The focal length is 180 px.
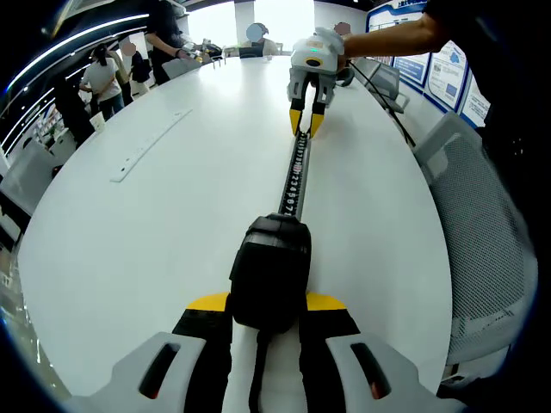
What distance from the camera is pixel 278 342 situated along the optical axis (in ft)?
0.439

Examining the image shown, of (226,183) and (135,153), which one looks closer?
(226,183)

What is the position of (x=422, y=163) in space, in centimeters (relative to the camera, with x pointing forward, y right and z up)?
(31.0, 35.5, 10.9)

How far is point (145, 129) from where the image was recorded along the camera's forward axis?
39.5 cm

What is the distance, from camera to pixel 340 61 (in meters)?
0.229

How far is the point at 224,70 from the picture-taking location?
2.747 feet

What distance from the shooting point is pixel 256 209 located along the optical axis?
227mm

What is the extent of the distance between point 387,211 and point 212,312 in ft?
0.825

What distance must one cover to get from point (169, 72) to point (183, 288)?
4.752 feet

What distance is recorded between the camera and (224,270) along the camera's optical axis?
7.14 inches

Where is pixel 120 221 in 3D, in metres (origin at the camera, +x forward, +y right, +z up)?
(0.213, -0.242, -0.019)

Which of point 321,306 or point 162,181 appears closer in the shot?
point 321,306

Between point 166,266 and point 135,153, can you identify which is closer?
point 166,266

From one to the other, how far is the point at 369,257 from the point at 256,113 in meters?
0.390

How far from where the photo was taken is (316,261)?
18.7 centimetres

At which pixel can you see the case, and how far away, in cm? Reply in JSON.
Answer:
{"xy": [271, 271], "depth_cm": 9.2}

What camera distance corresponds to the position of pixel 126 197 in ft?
0.796

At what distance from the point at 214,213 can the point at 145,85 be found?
4312 millimetres
